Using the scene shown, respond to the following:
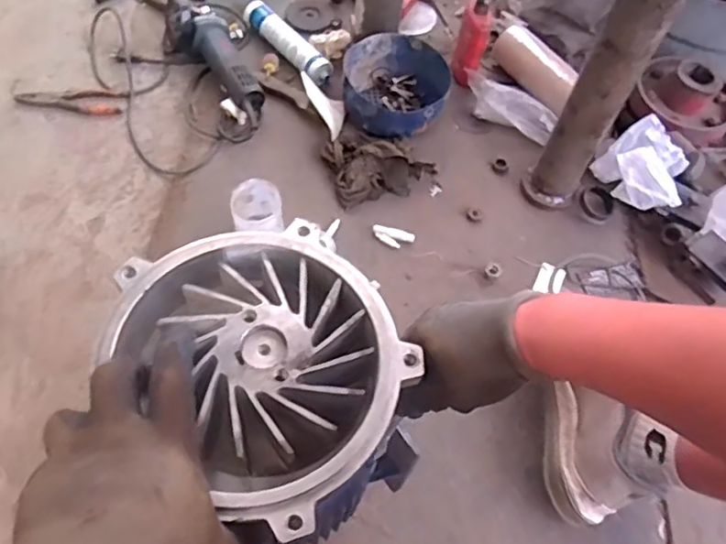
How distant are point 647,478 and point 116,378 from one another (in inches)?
25.72

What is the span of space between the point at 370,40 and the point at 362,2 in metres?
0.07

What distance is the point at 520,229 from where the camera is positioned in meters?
1.05

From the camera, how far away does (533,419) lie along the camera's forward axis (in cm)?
91.1

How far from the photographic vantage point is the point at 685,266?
1030 mm

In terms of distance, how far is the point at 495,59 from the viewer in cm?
126.7

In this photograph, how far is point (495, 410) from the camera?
35.58 inches

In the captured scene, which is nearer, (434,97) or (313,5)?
(434,97)

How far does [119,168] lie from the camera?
1078 mm

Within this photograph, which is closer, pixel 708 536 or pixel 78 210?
pixel 708 536

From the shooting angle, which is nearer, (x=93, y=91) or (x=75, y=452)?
(x=75, y=452)

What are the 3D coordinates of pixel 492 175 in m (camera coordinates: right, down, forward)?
(0.236, -0.176, 1.127)

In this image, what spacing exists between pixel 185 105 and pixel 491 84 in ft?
1.89

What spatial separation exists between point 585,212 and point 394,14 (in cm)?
52.2

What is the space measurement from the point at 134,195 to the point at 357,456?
2.694ft

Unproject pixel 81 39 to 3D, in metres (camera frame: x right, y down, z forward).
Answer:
(-0.558, -0.460, 1.224)

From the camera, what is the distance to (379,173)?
106.1 cm

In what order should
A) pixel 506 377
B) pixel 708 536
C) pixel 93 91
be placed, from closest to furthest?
1. pixel 506 377
2. pixel 708 536
3. pixel 93 91

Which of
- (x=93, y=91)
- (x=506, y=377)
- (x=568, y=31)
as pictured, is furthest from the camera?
(x=568, y=31)

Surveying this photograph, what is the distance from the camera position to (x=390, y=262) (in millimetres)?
1009

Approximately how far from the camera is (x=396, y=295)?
98.3 cm

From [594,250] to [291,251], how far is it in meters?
0.77

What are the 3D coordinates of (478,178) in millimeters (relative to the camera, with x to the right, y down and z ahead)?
(210, -170, 1120)
